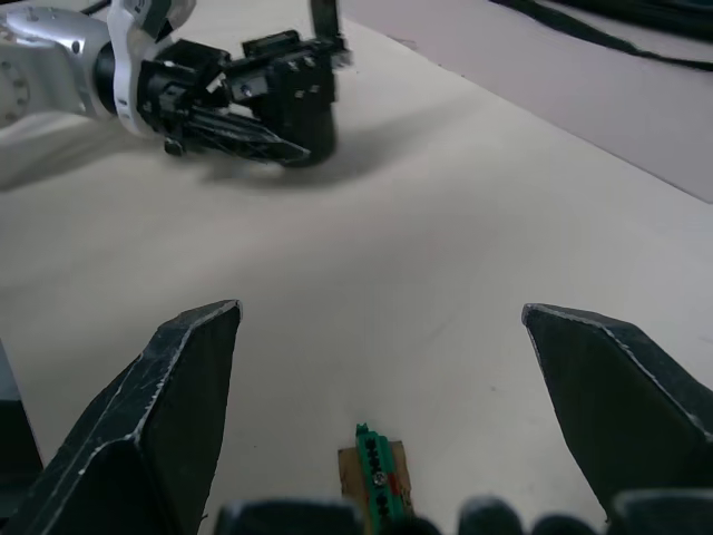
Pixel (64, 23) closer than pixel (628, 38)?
Yes
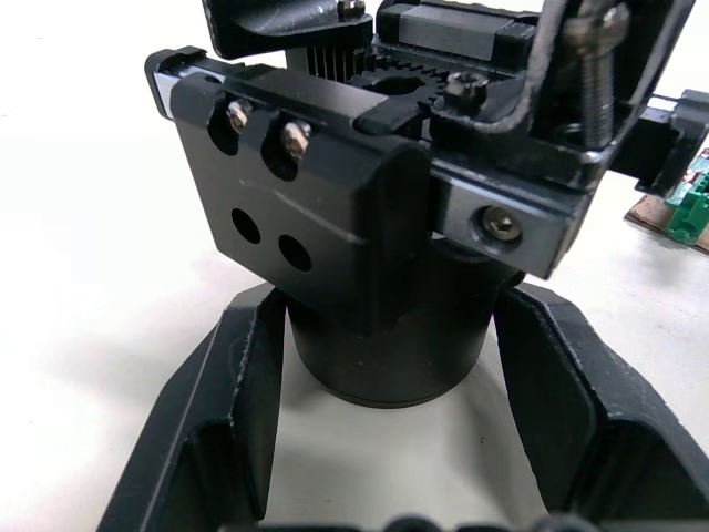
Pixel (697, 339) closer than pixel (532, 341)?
No
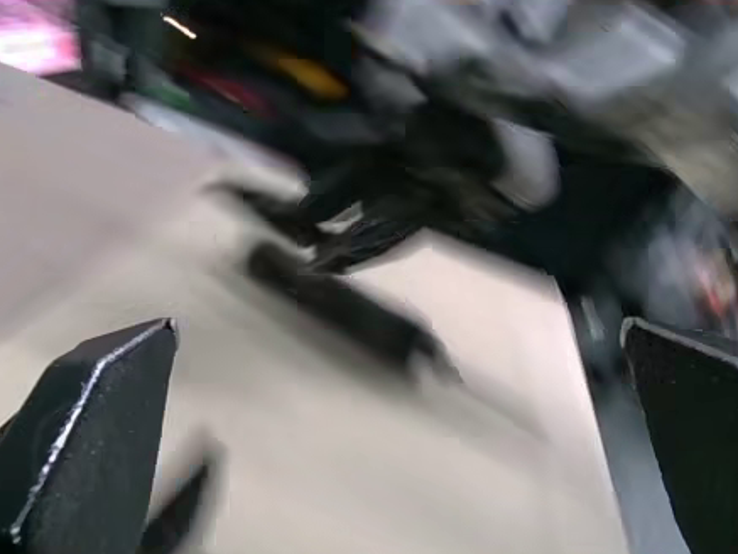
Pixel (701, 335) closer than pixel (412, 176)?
Yes
